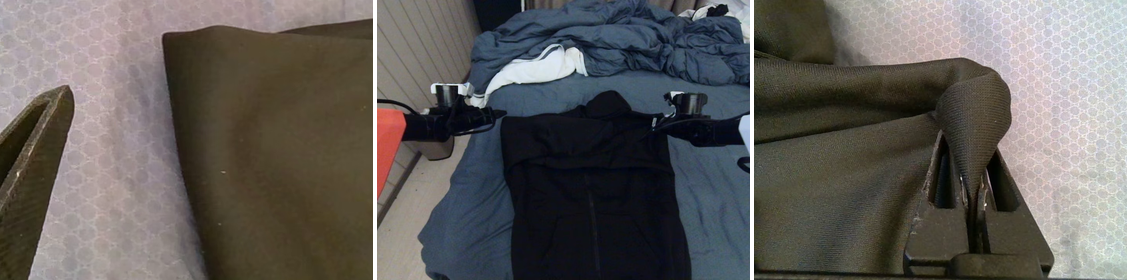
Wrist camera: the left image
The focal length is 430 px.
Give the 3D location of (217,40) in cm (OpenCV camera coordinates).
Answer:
(1.4, -4.6, 19.7)

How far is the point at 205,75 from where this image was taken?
194 mm

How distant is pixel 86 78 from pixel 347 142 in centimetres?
12.6

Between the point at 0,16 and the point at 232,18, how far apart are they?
106 millimetres

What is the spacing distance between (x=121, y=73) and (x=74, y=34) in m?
0.03

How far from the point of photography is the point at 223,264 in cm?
19.0

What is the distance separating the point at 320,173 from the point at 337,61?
56 millimetres

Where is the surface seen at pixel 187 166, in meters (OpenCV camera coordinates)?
(0.000, 0.012, 0.194)

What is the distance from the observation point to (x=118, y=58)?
7.55 inches

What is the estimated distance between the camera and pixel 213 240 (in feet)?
0.63

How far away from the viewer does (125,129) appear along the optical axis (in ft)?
0.63

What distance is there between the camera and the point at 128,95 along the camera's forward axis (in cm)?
19.2

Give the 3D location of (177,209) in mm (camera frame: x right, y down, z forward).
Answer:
(-4, 31, 196)

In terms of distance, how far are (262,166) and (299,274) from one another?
0.05m

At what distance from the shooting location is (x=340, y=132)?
8.12 inches

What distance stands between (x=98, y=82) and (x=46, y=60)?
23 millimetres

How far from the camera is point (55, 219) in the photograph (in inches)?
7.01

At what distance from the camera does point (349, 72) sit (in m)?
0.21
